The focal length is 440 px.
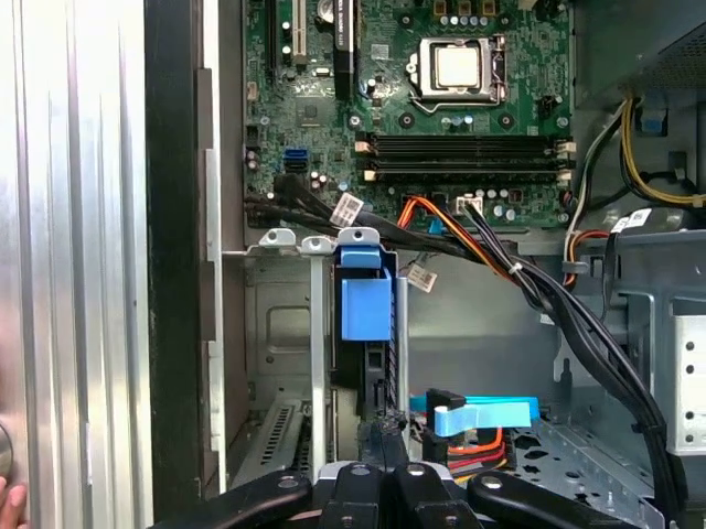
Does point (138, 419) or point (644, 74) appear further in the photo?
point (138, 419)

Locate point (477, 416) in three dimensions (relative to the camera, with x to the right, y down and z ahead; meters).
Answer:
(0.052, 0.062, 0.183)

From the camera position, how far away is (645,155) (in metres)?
0.34

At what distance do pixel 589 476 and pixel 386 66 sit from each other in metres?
0.30

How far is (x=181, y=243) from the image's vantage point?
0.543 feet

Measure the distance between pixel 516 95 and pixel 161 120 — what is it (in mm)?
267

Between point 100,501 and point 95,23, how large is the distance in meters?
0.37

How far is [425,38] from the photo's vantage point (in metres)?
0.33

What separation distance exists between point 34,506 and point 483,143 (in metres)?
0.45

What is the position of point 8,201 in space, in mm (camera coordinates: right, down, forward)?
(-267, -53, 334)

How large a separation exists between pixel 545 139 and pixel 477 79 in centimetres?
6.8

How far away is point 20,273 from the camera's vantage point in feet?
1.10

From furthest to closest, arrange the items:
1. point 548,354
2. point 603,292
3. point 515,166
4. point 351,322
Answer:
1. point 548,354
2. point 515,166
3. point 603,292
4. point 351,322

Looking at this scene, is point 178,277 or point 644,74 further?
point 644,74

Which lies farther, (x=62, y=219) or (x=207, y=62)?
(x=62, y=219)

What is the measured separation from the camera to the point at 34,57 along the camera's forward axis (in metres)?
0.33

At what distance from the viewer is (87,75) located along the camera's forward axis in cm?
33.4

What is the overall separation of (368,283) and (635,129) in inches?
11.53

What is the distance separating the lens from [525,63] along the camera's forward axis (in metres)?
0.33

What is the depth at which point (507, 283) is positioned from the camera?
348 millimetres

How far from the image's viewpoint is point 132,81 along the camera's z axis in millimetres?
334

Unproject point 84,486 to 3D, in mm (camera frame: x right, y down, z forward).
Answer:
(-212, 172, 341)

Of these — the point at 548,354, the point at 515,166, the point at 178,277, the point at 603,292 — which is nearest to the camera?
the point at 178,277
